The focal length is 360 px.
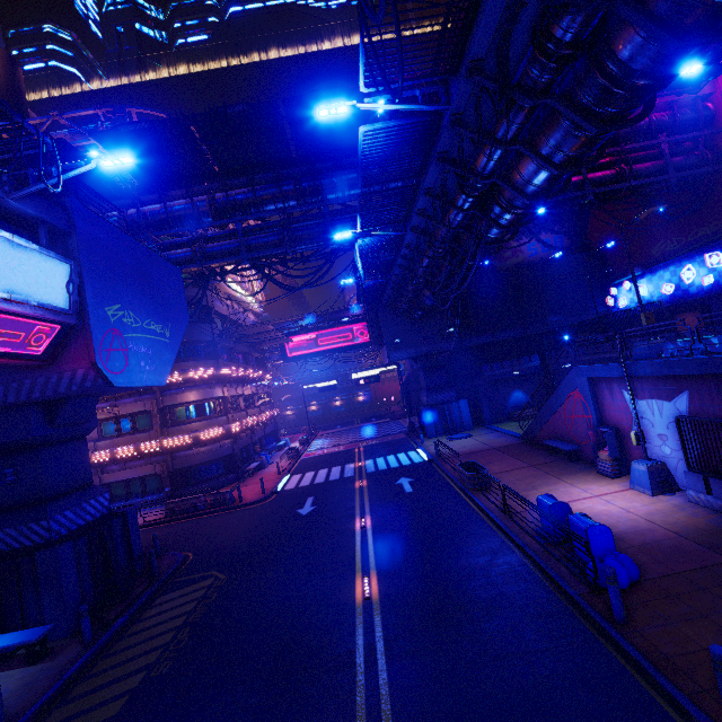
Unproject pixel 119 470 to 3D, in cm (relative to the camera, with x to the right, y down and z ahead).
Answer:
(-1783, 810, 2659)

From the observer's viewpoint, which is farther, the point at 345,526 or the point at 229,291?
the point at 229,291

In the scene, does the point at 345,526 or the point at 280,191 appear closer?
the point at 345,526

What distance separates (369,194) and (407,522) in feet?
42.5

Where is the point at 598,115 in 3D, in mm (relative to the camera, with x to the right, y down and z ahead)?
(5026, -5193, 7641)

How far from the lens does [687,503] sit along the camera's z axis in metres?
11.7

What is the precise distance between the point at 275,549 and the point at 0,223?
1397 cm

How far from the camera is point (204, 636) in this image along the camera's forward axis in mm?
10086

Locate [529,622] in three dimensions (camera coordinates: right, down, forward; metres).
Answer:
(3.85, 5.96, 8.23)

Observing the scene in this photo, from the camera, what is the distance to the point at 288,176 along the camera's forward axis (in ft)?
69.4

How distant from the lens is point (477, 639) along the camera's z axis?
8047 millimetres

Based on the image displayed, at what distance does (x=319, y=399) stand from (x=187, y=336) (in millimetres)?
47602

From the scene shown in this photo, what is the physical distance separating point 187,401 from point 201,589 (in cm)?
1700

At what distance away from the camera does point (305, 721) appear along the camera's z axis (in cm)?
687

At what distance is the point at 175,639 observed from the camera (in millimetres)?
10250

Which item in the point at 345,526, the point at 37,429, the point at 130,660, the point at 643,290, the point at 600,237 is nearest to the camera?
the point at 130,660

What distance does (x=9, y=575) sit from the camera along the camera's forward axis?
36.7 ft

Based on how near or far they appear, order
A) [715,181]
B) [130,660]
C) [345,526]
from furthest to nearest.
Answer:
[715,181], [345,526], [130,660]

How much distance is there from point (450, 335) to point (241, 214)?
63.1 ft

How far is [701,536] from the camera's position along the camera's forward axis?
32.3 feet

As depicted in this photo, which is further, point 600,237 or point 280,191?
point 600,237

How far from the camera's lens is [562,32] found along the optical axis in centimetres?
643

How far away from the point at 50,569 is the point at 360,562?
31.8 ft
